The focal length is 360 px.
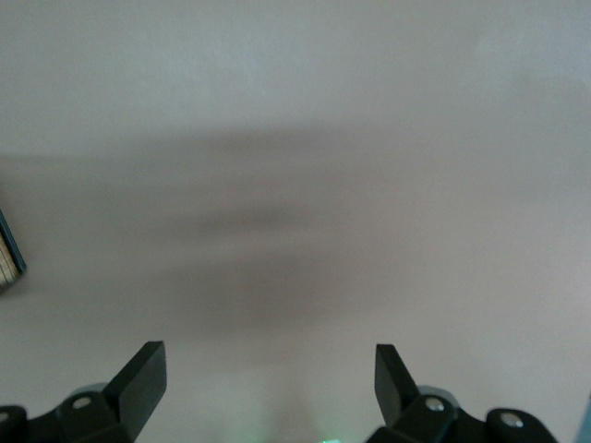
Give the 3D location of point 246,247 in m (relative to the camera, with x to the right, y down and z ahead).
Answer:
(-0.074, 0.036, 0.515)

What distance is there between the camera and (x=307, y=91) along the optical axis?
459 mm

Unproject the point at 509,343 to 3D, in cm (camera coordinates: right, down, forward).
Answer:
(40.6, 23.3, 68.1)

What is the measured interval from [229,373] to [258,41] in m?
0.49

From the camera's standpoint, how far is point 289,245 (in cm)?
52.5

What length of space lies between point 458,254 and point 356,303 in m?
0.19

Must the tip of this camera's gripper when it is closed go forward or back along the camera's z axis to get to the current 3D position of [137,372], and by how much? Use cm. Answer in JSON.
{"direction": "back", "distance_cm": 4.0}

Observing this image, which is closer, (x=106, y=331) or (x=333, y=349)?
(x=106, y=331)

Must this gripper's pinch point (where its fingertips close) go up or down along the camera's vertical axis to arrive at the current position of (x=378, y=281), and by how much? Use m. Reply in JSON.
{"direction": "down", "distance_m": 0.036}

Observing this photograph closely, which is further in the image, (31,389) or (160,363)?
(31,389)

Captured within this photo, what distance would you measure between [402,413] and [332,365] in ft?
1.78

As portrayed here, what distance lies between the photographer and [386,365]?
129mm

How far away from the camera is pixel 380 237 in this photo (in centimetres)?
55.0

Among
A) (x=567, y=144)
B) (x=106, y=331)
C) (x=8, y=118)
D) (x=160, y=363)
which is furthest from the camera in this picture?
(x=567, y=144)

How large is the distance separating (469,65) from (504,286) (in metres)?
0.38

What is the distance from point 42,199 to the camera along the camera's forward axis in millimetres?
445

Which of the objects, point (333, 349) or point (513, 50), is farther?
point (333, 349)

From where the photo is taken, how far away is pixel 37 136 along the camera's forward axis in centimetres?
42.0

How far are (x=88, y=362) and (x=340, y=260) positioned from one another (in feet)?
1.34

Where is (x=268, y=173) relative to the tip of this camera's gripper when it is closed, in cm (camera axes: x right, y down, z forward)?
(-2.9, -12.7, 32.0)

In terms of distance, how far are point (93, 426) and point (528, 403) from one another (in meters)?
0.92

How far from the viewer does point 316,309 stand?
572 mm

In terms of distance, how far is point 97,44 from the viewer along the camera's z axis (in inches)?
15.76

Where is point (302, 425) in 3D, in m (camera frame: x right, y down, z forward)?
(0.008, 0.375, 0.655)

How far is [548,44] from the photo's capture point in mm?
496

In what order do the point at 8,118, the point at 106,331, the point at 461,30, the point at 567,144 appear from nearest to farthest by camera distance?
the point at 8,118 < the point at 461,30 < the point at 106,331 < the point at 567,144

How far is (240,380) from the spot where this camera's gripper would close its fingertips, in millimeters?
483
